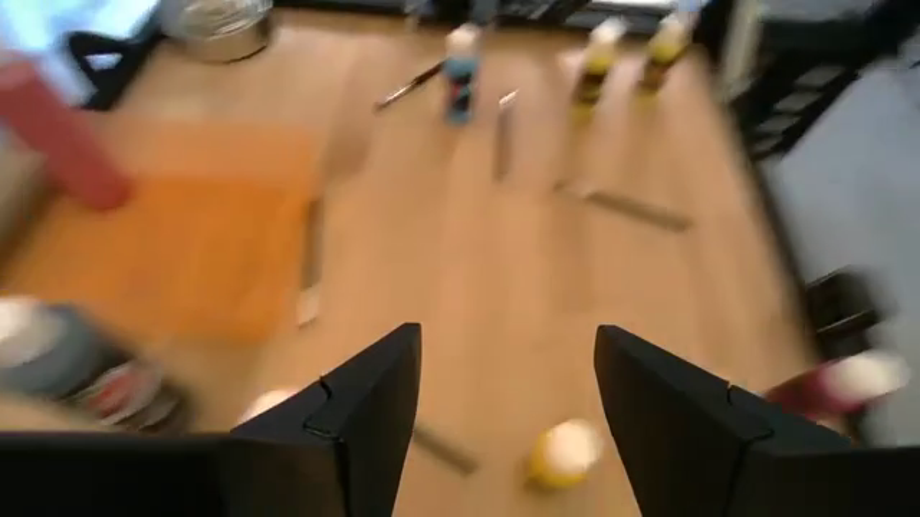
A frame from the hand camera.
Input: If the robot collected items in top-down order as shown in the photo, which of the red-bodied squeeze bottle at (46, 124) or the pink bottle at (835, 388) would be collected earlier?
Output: the red-bodied squeeze bottle
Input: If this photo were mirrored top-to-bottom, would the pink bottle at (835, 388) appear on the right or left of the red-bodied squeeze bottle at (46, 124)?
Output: right
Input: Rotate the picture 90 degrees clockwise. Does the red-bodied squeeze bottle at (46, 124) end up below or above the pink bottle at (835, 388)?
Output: above
